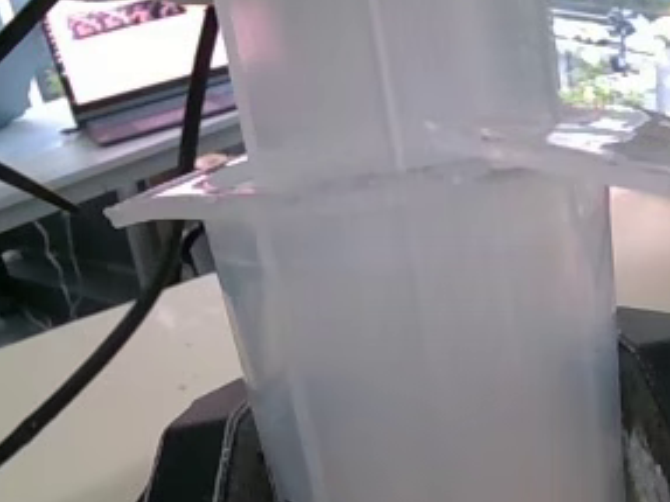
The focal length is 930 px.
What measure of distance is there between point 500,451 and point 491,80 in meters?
0.030

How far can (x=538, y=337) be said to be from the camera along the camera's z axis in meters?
0.073

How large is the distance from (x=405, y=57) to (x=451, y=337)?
0.072 feet

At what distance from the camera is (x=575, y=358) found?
0.244 ft

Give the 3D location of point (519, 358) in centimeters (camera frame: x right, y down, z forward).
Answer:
(1.5, 0.9, 7.2)

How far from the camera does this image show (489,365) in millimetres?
72

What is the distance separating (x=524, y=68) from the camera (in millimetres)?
74

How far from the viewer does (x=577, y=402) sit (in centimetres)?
7.5

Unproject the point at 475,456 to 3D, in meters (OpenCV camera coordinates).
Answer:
(0.011, 0.017, 0.073)

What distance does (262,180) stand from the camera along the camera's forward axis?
0.076 meters

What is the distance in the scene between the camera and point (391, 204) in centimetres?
7.0

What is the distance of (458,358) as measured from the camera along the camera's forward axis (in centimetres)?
7.2

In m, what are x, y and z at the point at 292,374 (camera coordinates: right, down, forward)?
(-0.003, 0.010, 0.076)

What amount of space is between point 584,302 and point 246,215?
0.092ft

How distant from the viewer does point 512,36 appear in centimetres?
7.3
